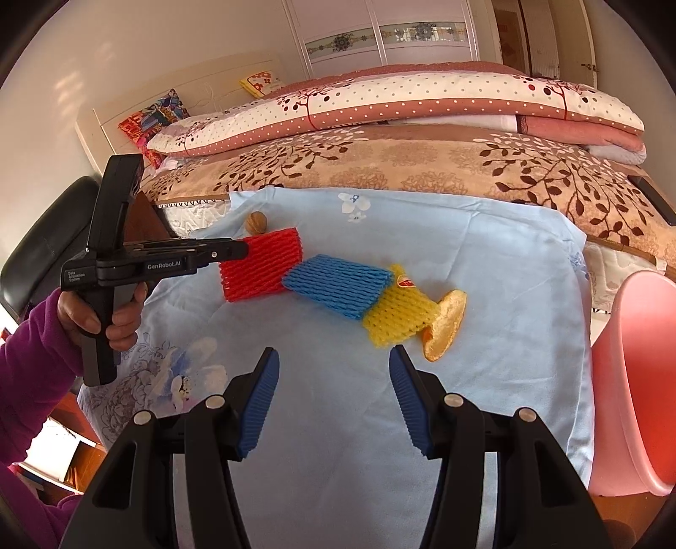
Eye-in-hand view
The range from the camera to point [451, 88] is 377 mm.
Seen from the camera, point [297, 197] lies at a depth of 363 mm.
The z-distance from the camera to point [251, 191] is 405 mm.
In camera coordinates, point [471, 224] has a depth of 255 mm.
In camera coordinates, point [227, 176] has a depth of 580 mm.
